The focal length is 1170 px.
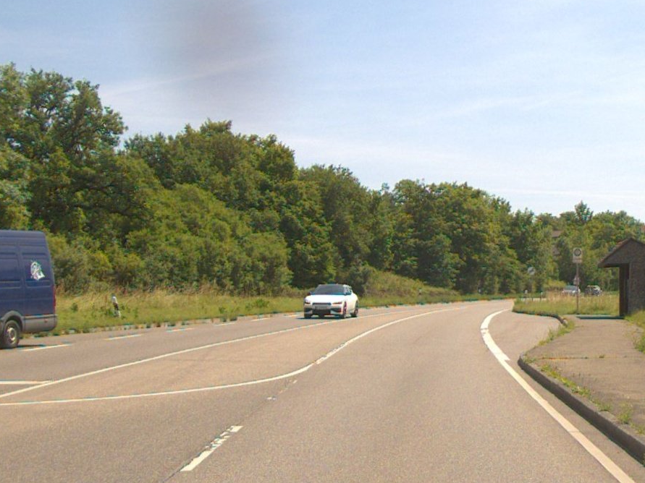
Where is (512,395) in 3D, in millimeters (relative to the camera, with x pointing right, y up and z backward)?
(2630, -2041, -15987)

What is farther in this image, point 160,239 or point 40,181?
point 160,239

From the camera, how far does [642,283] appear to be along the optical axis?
4610cm

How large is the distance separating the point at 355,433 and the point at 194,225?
6143 cm

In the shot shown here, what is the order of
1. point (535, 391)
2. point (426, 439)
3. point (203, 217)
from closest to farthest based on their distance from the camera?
point (426, 439) < point (535, 391) < point (203, 217)

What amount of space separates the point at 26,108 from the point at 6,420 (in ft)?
140

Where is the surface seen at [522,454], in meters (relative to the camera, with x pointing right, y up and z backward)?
(1.80, -1.83, -10.41)

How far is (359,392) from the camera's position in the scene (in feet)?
54.6

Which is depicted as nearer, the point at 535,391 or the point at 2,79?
the point at 535,391

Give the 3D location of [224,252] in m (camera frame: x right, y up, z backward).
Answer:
(-5.91, -0.67, -71.45)

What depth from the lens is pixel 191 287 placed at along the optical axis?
221 feet

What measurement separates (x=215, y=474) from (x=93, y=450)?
6.88 feet

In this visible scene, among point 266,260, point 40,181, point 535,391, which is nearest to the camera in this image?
point 535,391

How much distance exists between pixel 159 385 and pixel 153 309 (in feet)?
111

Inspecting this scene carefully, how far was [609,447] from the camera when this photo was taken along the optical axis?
1078cm

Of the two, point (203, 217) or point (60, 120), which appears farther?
point (203, 217)

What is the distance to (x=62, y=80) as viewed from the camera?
65.2 metres

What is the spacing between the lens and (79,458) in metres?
10.5

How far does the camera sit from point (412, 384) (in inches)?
710

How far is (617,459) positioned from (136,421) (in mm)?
5541

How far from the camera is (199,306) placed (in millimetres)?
57290

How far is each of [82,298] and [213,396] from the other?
1335 inches

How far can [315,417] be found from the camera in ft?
44.1
